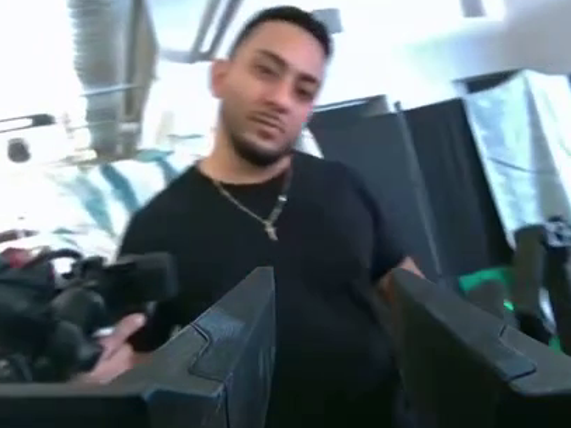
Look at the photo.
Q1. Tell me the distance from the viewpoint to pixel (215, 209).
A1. Roughly 60.2 cm from the viewpoint.

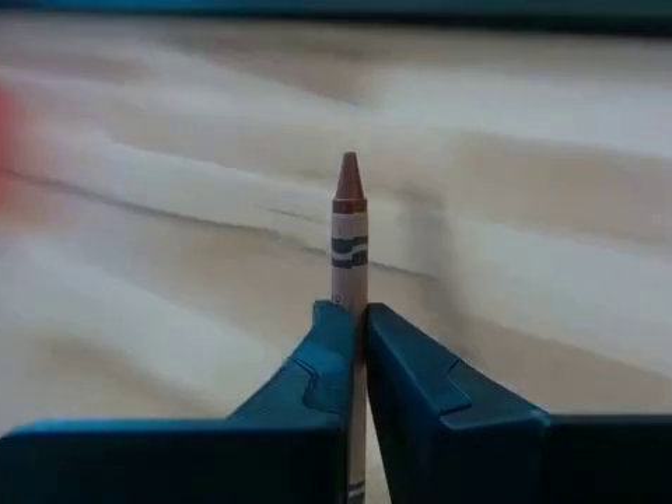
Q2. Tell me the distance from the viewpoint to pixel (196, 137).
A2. Roughly 28.3 cm from the viewpoint.

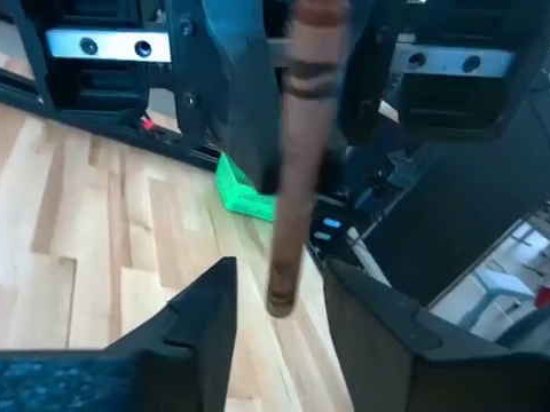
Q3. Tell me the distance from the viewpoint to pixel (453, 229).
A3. Roughly 242.2 cm from the viewpoint.

